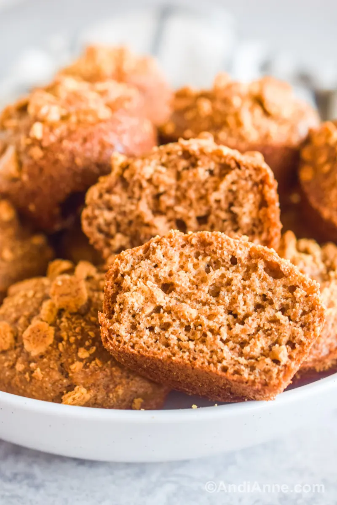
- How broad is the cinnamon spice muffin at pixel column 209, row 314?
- That'd be about 6.8 cm.
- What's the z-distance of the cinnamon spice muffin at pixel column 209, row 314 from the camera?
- I'd estimate 26.0 cm.
